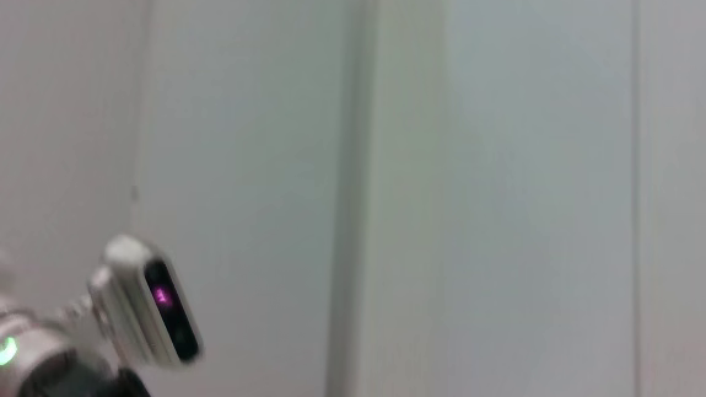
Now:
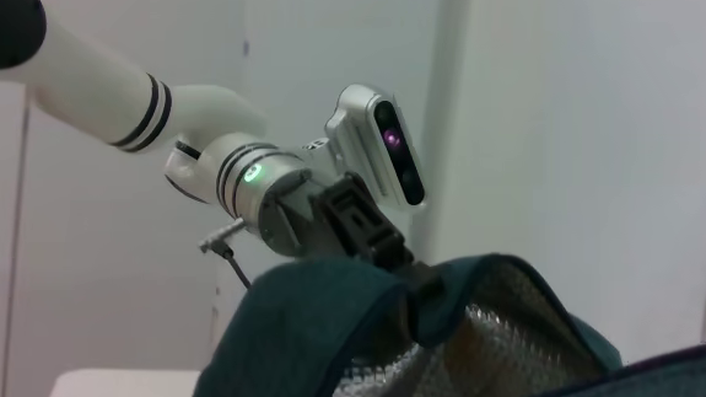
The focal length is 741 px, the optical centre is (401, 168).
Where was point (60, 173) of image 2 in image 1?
out of view
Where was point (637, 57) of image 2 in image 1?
[533, 191]
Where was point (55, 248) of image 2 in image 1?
out of view
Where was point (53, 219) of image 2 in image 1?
out of view
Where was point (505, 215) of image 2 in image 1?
[418, 369]
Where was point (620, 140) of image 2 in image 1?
[526, 282]
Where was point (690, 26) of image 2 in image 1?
[581, 157]
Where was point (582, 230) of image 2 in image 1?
[498, 385]
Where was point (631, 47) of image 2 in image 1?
[526, 181]
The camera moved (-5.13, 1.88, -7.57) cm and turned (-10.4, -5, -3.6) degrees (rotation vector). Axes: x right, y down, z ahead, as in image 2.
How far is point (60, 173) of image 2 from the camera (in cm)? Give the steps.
In image 1: out of view, so can't triangulate
Estimated depth ≈ 150.5 cm
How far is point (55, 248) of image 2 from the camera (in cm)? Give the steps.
In image 1: out of view, so can't triangulate
Estimated depth ≈ 154.1 cm
